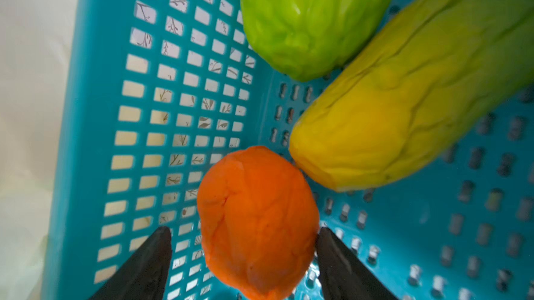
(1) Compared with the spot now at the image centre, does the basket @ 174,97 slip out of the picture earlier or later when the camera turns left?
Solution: later
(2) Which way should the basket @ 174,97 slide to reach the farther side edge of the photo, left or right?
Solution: right
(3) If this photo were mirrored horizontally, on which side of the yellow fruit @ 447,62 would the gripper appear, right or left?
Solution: right
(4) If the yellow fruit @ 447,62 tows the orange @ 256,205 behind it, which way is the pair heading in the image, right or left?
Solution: right
